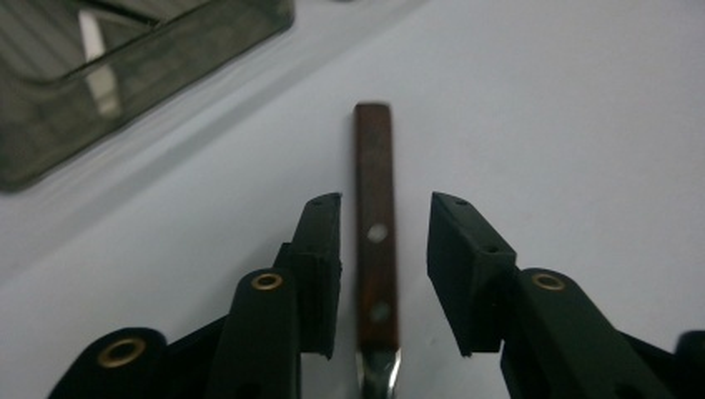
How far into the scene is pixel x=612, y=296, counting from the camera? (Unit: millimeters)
129 mm
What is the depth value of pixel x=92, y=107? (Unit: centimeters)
13 cm
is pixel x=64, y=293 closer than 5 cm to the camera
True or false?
False
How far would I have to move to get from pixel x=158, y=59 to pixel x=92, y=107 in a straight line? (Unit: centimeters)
3 cm
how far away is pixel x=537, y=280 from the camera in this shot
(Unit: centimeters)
7 cm
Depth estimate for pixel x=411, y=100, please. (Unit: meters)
0.17 m
